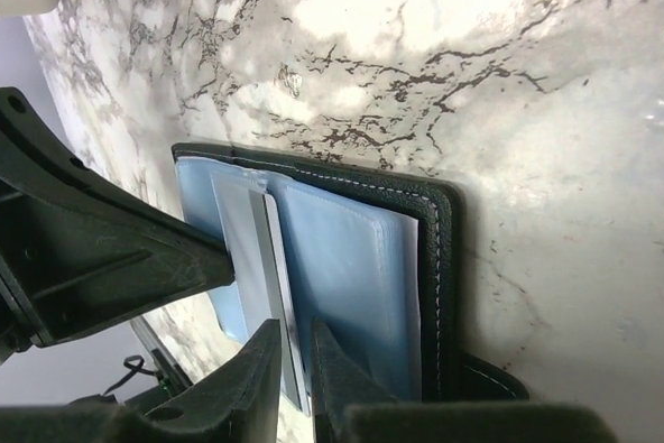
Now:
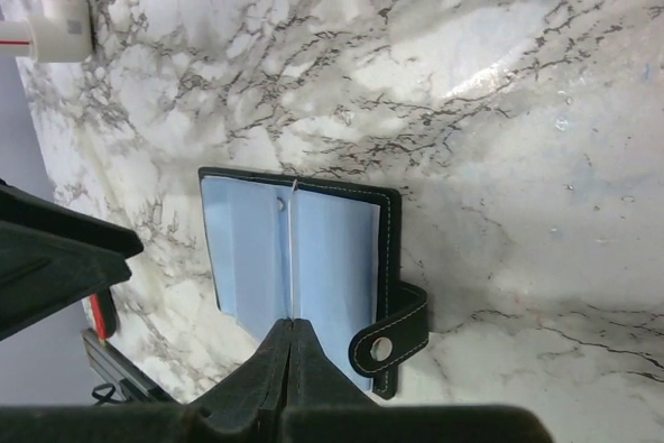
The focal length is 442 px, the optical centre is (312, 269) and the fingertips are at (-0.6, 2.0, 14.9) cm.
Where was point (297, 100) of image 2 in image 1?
[237, 57]
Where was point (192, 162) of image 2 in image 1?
[158, 136]
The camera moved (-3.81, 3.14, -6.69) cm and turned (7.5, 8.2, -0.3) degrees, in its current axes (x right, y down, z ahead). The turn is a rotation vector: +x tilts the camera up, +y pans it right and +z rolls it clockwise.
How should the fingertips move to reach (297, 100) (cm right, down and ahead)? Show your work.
Match in image 1: (237, 57)
Lens distortion: small
Without the rotation = (237, 57) rotated by (-7.5, -8.2, 0.3) degrees = (177, 118)
Disparity in x = 177 - 297 = -120 px
Pixels from centre = 177 - 312 = -135 px
Depth = (focal length × move right - pixels from centre × move ahead) / disparity = (442 × (-3.81) - (-135) × (-6.69)) / (-120) = (-1684.02 - 903.15) / (-120) = -2587.17 / (-120) = 21.6 cm
Right of the camera = (x - centre x) × depth / focal length = (297 - 312) × 21.6 / 442 = -0.7 cm
Down from the camera = (y - centre y) × depth / focal length = (100 - 269) × 21.6 / 442 = -8.3 cm
From the fingertips = (right, down, depth) - fingertips = (-0.7, -8.3, 21.6) - (-0.6, 2.0, 14.9) = (-0.1, -10.3, 6.7) cm
If I closed now, would that point be between the fingertips? no
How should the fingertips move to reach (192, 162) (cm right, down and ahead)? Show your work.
Match in image 1: (158, 136)
Lens distortion: small
Without the rotation = (158, 136) rotated by (-7.5, -8.2, 0.3) degrees = (90, 190)
Disparity in x = 90 - 192 = -102 px
Pixels from centre = 90 - 312 = -222 px
Depth = (focal length × move right - pixels from centre × move ahead) / disparity = (442 × (-3.81) - (-222) × (-6.69)) / (-102) = (-1684.02 - 1485.18) / (-102) = -3169.2 / (-102) = 31.1 cm
Right of the camera = (x - centre x) × depth / focal length = (192 - 312) × 31.1 / 442 = -8.4 cm
Down from the camera = (y - centre y) × depth / focal length = (162 - 269) × 31.1 / 442 = -7.5 cm
From the fingertips = (right, down, depth) - fingertips = (-8.4, -7.5, 31.1) - (-0.6, 2.0, 14.9) = (-7.8, -9.5, 16.2) cm
If I closed now, would that point be between the fingertips? no
